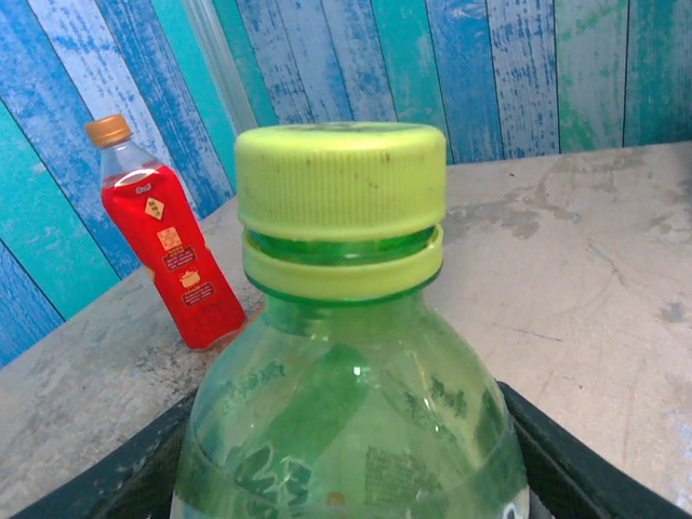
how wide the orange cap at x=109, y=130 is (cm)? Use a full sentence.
Measured across, the orange cap at x=109, y=130 comes to 2.8 cm.
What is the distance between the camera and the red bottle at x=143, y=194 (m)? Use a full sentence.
The red bottle at x=143, y=194 lies at roughly 0.338 m from the camera.
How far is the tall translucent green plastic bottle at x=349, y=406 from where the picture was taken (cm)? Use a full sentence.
The camera is separated from the tall translucent green plastic bottle at x=349, y=406 by 6.3 cm.
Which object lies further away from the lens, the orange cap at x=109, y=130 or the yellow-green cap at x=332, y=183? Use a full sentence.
Looking at the orange cap at x=109, y=130 and the yellow-green cap at x=332, y=183, the one further back is the orange cap.
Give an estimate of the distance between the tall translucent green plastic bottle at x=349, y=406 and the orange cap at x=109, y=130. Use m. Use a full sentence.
Going straight from the tall translucent green plastic bottle at x=349, y=406 to the orange cap at x=109, y=130 covers 0.338 m.
